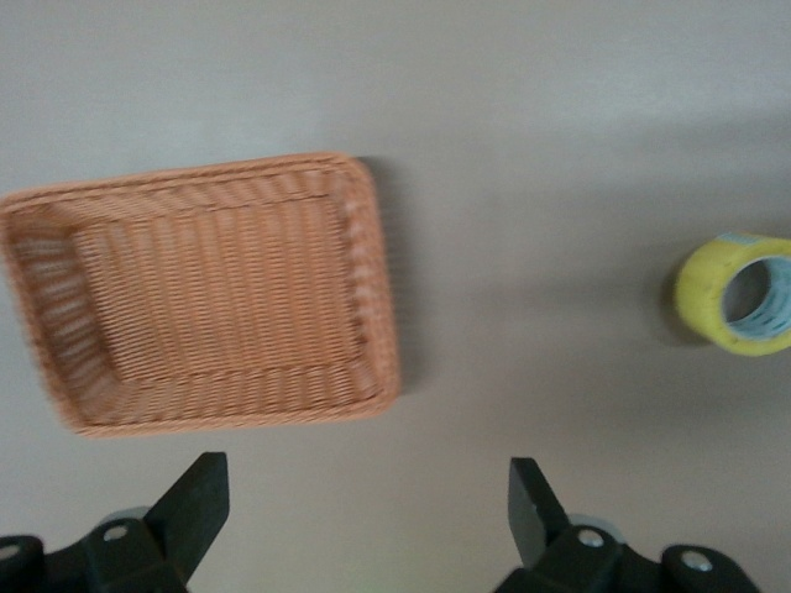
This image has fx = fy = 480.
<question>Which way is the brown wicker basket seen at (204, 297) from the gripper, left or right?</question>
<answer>Left</answer>
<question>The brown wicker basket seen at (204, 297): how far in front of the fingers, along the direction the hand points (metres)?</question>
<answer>0.336 m</answer>
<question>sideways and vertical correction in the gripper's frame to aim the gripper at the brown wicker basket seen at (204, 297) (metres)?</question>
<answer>0.193 m to the left / 0.038 m up</answer>
